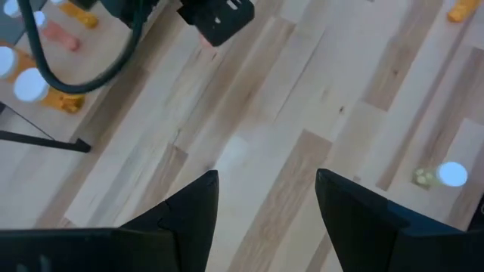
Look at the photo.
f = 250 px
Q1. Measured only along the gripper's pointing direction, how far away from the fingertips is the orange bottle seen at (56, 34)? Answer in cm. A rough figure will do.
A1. 29 centimeters.

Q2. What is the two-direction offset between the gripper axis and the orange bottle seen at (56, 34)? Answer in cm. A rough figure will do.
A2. Left by 29 centimeters, up by 8 centimeters.

